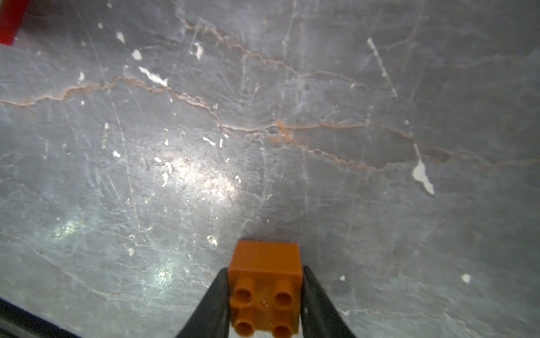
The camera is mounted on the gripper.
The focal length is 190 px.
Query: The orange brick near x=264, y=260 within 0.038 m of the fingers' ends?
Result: Yes
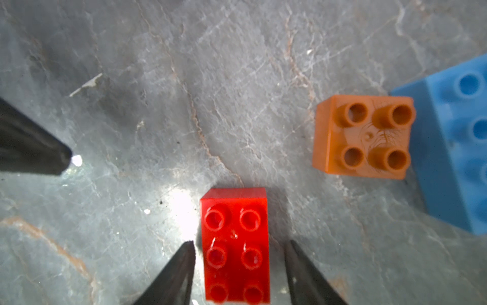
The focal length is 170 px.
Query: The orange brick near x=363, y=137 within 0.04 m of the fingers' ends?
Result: No
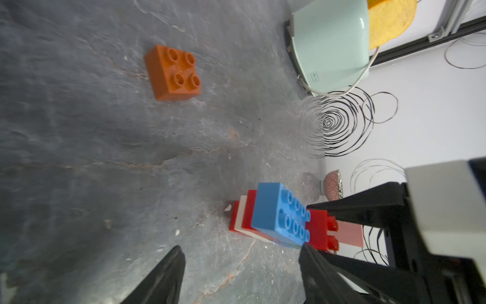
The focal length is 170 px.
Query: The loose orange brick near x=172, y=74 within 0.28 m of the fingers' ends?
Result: Yes
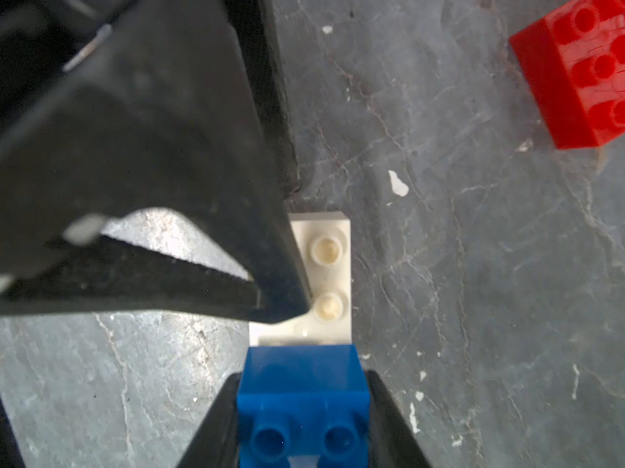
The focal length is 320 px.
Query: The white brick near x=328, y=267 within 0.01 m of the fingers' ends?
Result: No
